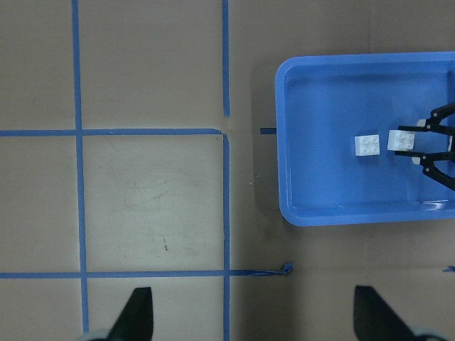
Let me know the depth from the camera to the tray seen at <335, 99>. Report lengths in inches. Its depth is about 21.3 in.
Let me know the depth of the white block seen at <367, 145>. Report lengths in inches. Its depth is about 20.8 in.
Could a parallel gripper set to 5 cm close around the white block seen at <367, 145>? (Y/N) Y
